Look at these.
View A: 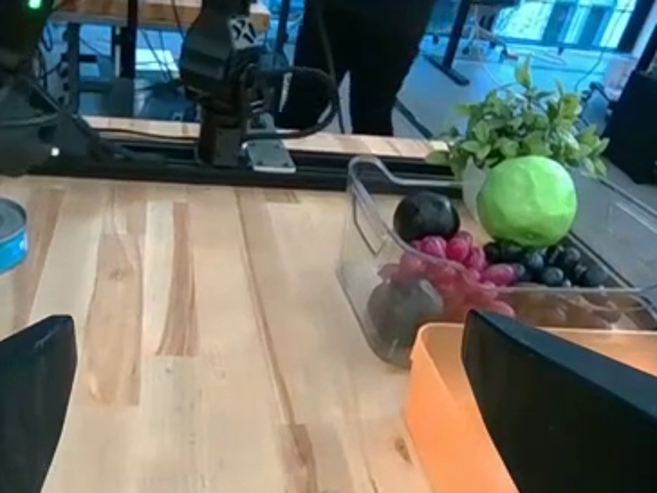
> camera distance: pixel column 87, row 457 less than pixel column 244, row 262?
Yes
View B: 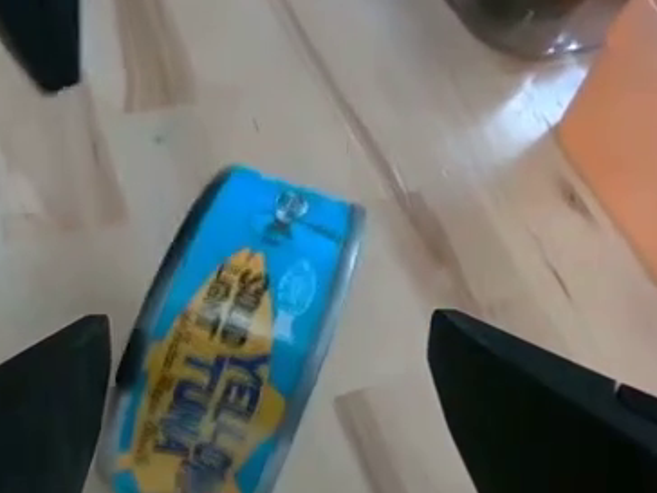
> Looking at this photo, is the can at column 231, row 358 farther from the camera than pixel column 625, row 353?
No
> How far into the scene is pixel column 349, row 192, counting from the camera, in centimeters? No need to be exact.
23
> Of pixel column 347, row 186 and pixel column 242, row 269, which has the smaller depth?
pixel column 242, row 269
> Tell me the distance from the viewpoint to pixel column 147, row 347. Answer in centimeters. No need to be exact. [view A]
42
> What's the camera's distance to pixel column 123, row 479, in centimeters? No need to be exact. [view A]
33
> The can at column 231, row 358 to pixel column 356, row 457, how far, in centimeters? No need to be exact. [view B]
9
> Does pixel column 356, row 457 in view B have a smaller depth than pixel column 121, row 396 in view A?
Yes
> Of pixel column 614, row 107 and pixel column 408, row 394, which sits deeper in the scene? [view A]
pixel column 614, row 107
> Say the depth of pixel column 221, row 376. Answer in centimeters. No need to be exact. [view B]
10
